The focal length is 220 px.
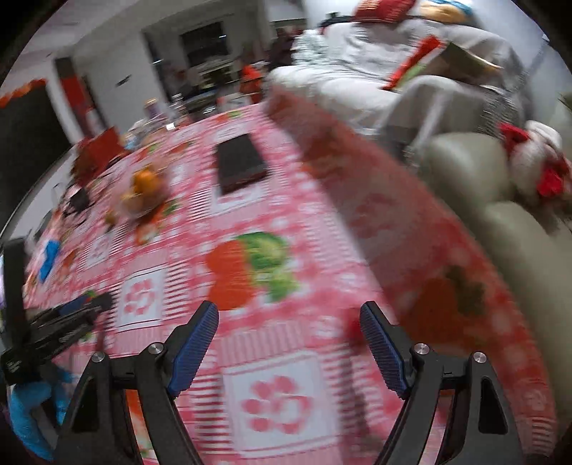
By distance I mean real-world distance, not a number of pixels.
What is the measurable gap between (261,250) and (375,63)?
5.589 ft

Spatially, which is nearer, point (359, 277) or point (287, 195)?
point (359, 277)

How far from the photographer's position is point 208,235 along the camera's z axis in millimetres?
229

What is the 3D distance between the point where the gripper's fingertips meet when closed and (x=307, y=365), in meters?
0.05

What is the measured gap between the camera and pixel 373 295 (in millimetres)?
154

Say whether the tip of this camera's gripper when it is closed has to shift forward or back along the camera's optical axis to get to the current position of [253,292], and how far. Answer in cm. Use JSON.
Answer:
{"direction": "forward", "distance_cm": 4.7}

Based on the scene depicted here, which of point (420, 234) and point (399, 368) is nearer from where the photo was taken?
point (399, 368)

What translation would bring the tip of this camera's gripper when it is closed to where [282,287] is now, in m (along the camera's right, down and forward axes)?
(-0.006, -0.002, 0.045)

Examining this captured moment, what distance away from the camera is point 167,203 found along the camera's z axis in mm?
289

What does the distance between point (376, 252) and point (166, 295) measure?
0.20 metres

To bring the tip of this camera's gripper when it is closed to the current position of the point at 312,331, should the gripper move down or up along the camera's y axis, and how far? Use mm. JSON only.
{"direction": "down", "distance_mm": 25}

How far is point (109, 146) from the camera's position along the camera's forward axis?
181.7 centimetres

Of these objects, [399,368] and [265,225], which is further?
[265,225]

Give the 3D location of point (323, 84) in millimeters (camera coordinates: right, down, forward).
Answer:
(204, -940, 1034)

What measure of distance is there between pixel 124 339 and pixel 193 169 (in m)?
0.28

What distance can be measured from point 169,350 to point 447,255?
0.531ft

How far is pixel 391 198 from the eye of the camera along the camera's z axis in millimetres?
167

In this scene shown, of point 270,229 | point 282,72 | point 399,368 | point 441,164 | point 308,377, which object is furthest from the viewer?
point 282,72

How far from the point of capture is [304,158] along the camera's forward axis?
28.3 cm

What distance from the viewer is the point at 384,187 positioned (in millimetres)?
174

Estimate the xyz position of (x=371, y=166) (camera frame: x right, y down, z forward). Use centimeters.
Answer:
(7.8, -7.4, 18.8)

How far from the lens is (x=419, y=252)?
140 mm

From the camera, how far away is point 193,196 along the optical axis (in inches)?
11.14

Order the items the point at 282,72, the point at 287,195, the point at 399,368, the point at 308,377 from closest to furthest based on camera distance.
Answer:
the point at 399,368, the point at 308,377, the point at 287,195, the point at 282,72

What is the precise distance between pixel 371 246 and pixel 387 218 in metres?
0.03

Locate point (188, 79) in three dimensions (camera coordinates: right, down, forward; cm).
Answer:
(-239.0, -397.6, 381.1)
